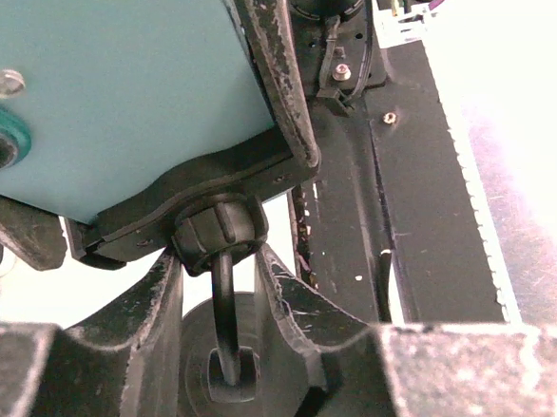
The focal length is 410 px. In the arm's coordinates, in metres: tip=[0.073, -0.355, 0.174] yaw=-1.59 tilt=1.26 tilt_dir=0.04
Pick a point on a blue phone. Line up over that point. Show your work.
Blue phone: pixel (42, 84)
Where the gripper would land: (224, 249)
Gap right in the picture ≈ -0.016 m
Gap up in the picture ≈ 0.009 m
Picture right, in the arm's axes = (cos(yaw), sin(yaw)) = (cos(-1.59), sin(-1.59)) = (-0.019, -1.000)
Picture up, in the arm's axes = (-sin(yaw), cos(yaw)) = (1.000, -0.019)
Move = gap right · picture right + gap up · picture up = -0.016 · (-0.019, -1.000) + 0.009 · (1.000, -0.019) = (0.009, 0.016) m
New position = tip + move = (0.073, -0.355) + (0.009, 0.016) = (0.082, -0.339) m
Distance to move = √(0.009² + 0.016²) = 0.018 m
Lined up already (within 0.02 m)? 0.018 < 0.02, so yes
